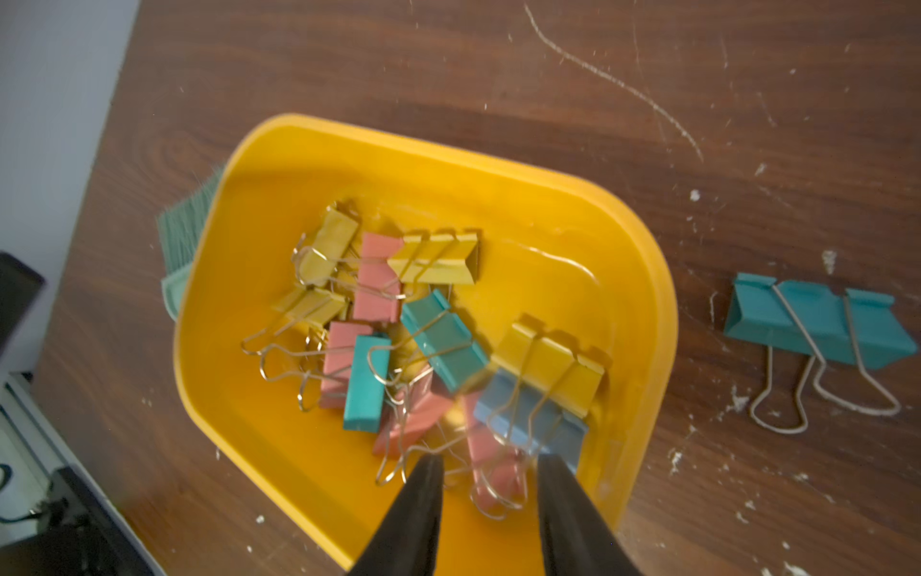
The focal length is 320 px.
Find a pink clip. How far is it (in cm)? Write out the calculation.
Location: (375, 308)
Edges: (357, 275), (397, 280)
Apparent size = sqrt((397 - 357)^2 + (280 - 275)^2) = 40 px
Physical size ≈ 2.6 cm
Distance = focal length * physical size / apparent size = 320 * 2.6 / 40 = 20.8 cm
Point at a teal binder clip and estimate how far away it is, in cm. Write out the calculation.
Location: (366, 390)
Edges: (349, 381), (383, 385)
Apparent size = sqrt((383 - 349)^2 + (385 - 381)^2) = 34 px
Physical size ≈ 2.0 cm
Distance = focal length * physical size / apparent size = 320 * 2.0 / 34 = 18.8 cm
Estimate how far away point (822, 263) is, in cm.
14.1
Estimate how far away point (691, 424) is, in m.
0.150
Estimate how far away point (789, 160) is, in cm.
15.0
